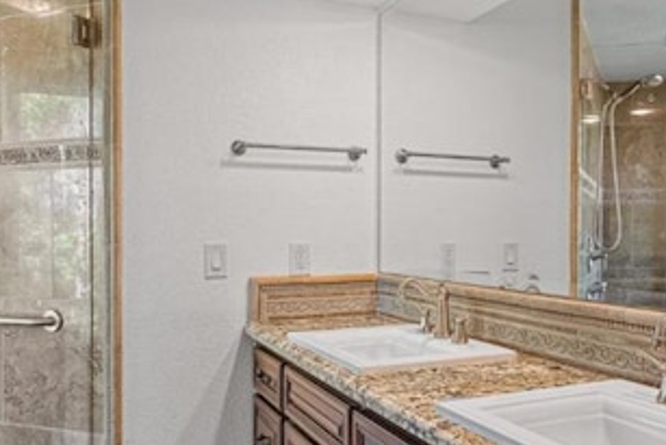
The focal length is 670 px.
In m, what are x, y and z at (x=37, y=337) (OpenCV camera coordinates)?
(-1.04, 0.41, 2.40)

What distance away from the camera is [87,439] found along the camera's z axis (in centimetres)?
236

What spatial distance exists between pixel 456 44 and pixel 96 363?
171 cm

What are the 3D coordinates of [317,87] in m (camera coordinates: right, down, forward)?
(-0.05, -0.52, 2.58)

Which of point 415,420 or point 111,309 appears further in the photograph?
point 111,309

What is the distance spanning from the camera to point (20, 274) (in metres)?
2.43

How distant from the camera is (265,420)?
2281 mm

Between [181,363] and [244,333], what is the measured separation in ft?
0.81

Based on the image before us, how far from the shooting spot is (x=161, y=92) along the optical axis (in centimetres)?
236

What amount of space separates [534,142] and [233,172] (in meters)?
1.08

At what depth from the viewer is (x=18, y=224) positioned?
244cm

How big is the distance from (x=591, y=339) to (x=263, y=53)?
1568mm

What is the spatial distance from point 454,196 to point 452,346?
610 millimetres

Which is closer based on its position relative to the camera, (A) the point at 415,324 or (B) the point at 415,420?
(B) the point at 415,420

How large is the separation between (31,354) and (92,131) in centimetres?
82

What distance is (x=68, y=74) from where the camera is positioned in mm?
2404

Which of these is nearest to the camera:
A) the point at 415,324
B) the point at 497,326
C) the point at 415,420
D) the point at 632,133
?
the point at 415,420

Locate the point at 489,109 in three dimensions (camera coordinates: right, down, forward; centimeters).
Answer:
(53, -38, 222)

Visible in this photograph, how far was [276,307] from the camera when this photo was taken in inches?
97.3

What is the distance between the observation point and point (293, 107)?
255 centimetres

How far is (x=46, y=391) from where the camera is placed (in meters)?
2.38

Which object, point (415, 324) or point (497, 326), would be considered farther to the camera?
point (415, 324)

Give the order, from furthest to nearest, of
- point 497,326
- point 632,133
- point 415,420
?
point 497,326
point 632,133
point 415,420
